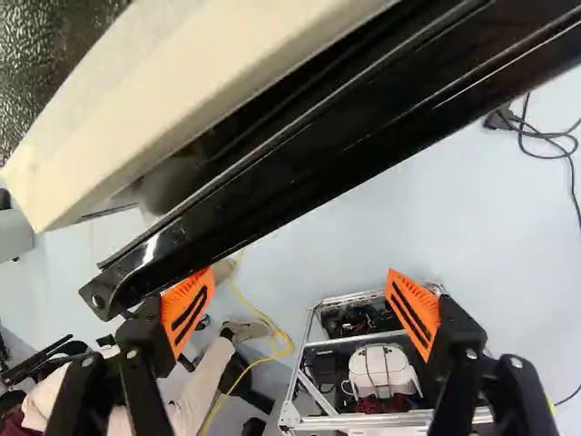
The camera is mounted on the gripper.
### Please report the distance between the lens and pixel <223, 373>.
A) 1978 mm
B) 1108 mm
B

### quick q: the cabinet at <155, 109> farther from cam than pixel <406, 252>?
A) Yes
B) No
B

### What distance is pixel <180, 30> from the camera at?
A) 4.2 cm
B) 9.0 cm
B

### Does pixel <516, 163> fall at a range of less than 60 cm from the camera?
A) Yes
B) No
B

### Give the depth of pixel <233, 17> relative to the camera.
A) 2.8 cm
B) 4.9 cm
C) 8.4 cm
C

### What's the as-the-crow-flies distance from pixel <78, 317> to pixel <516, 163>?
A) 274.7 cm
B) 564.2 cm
A

